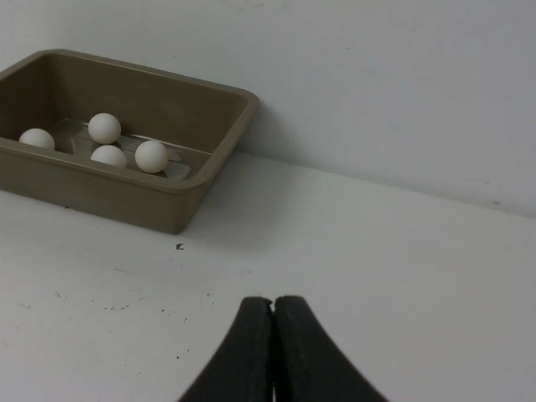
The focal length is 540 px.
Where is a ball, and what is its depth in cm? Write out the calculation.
Pixel: (104, 128)
Edges: (88, 128), (121, 128)
Span in pixels = 121 − 88 = 33 px
True span ≈ 4.0 cm
Distance = focal length × true span ÷ span in pixels = 540 × 4.0 ÷ 33 = 65.5 cm
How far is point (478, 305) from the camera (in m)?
0.541
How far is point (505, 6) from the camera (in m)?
0.544
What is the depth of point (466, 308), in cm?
53.7
